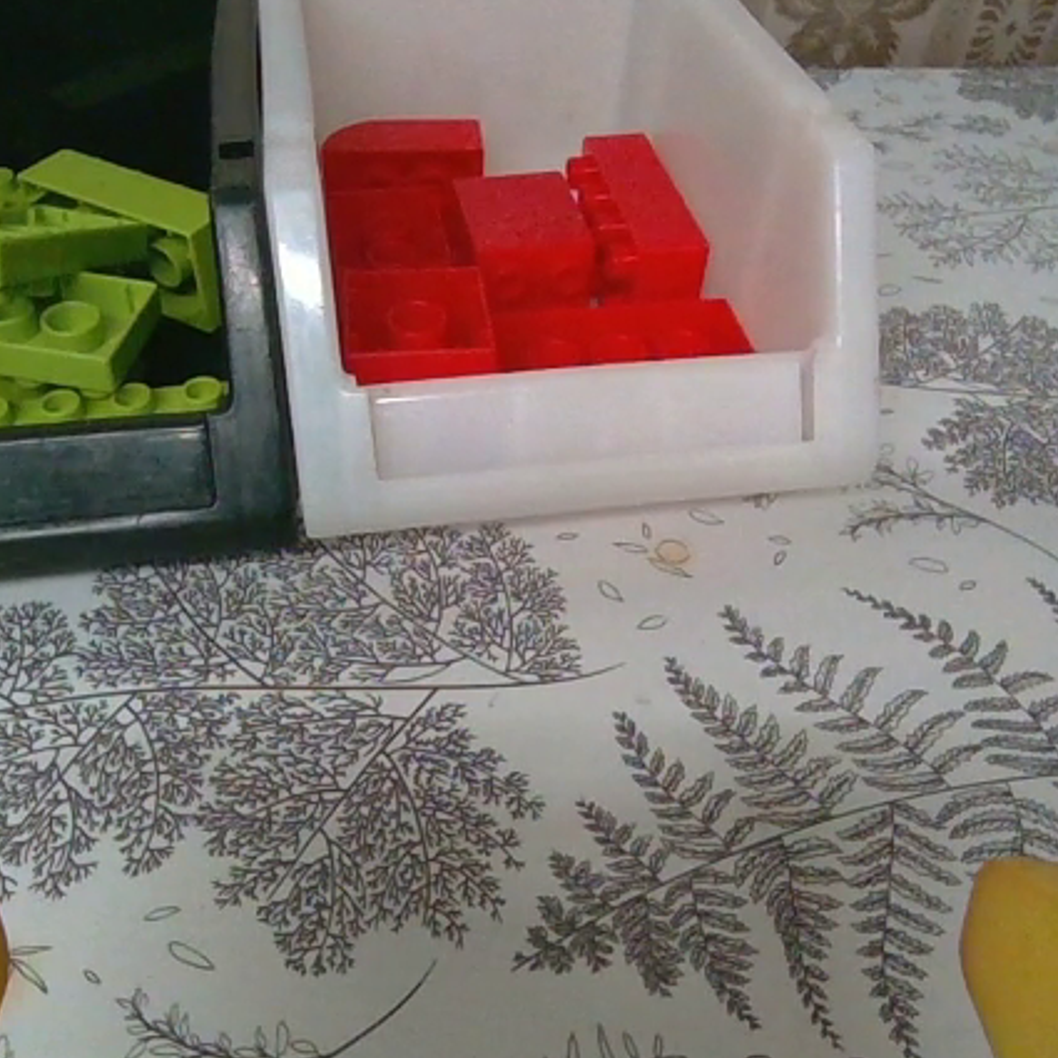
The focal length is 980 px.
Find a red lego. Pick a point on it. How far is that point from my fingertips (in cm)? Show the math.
Where the fingertips would meet: at (485, 917), depth ~ 9.3 cm
Red lego: at (650, 237), depth ~ 25.1 cm
Forward = object depth - fingertip depth = 25.1 - 9.3 = 15.8 cm
Right of the fingertips ~ 4.5 cm
Down from the fingertips ~ -11.6 cm
Distance = sqrt(forward**2 + right**2 + down**2) = sqrt(15.8**2 + 4.5**2 + (-11.6)**2) = 20.1 cm
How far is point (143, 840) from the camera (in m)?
0.18
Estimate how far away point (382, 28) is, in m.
0.27
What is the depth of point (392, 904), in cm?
17.1
